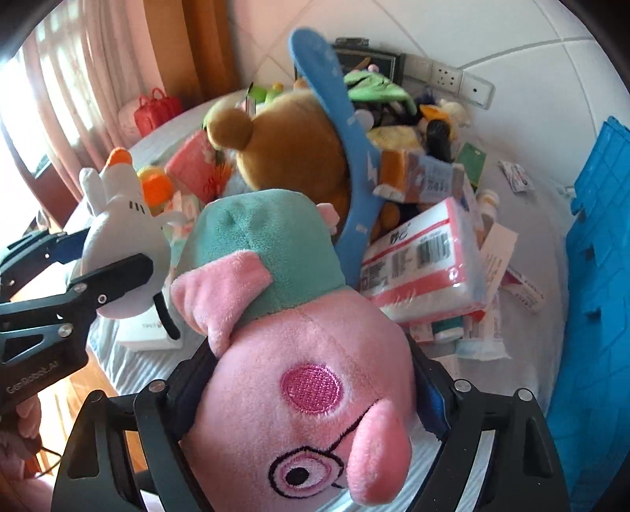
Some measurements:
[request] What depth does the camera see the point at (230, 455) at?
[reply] Approximately 5.7 cm.
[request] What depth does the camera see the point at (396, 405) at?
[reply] Approximately 7.1 cm.
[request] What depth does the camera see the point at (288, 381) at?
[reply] Approximately 7.2 cm.
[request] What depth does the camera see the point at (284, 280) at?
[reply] Approximately 9.2 cm.
